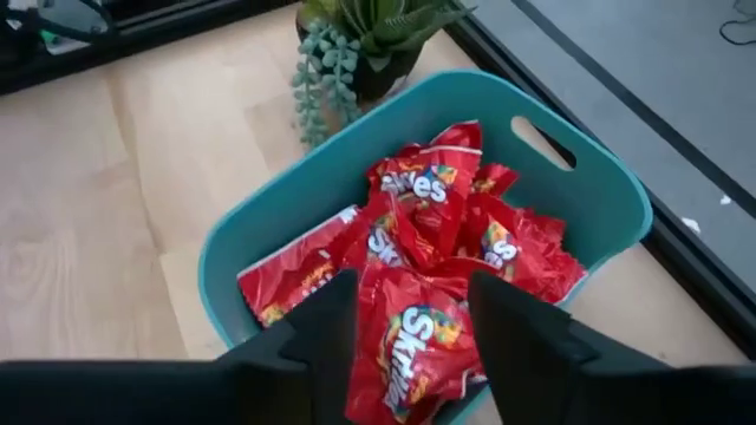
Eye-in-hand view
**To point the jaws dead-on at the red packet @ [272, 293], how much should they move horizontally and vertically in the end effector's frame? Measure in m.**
left: 0.067 / down: 0.052

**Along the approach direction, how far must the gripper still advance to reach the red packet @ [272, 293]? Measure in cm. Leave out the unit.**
7.6

